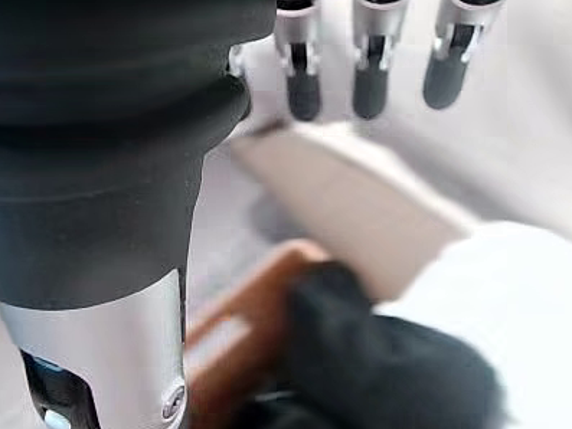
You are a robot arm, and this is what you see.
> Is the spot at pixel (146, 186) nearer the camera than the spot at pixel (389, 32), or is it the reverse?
The spot at pixel (146, 186)
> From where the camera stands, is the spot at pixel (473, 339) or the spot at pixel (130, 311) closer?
The spot at pixel (130, 311)
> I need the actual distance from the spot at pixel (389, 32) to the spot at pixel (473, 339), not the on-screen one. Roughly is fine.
About 8 inches
